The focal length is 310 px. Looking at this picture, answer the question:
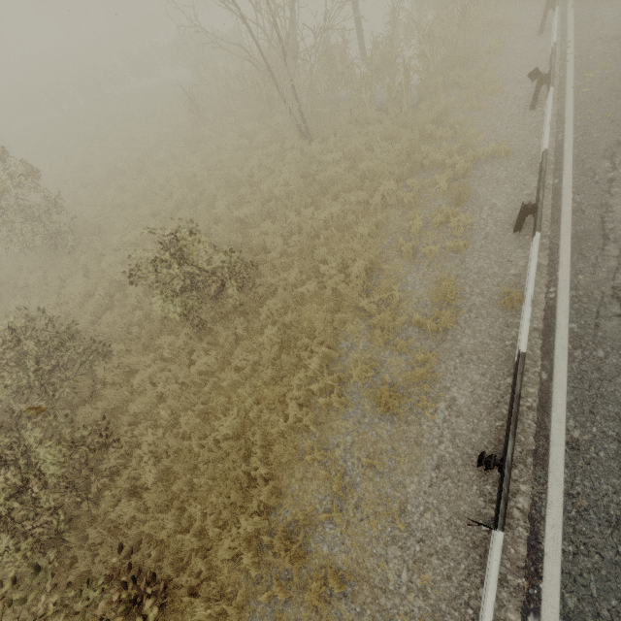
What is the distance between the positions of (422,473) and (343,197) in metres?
7.36

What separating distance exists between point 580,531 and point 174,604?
6026 mm

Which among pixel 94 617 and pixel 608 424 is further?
pixel 94 617

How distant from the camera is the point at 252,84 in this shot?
477 inches

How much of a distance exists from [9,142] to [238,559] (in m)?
30.9

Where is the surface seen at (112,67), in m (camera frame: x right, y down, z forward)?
(-14.92, -18.27, 23.34)

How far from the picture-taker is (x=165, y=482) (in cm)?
599

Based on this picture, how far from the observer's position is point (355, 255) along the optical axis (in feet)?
24.6

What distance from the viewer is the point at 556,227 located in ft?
21.4

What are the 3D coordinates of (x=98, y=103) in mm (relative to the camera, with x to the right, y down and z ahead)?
(-15566, -15210, 22797)

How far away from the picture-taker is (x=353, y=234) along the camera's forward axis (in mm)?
8180

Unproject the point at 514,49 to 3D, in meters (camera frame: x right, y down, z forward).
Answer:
(7.30, -9.31, 11.10)

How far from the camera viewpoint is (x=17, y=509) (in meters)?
5.65

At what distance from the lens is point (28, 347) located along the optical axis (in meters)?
6.61

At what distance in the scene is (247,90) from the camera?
14.1 meters

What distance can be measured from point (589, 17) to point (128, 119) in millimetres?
21496

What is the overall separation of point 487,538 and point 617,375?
3128 mm

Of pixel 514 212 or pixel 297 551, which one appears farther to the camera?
pixel 514 212

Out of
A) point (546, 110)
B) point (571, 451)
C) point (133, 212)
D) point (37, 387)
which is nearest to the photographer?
point (571, 451)

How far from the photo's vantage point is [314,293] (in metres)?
7.59

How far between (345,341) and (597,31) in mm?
13159

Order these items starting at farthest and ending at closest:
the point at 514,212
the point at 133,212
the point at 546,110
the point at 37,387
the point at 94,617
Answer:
the point at 133,212
the point at 37,387
the point at 546,110
the point at 514,212
the point at 94,617

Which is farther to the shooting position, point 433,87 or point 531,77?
point 433,87
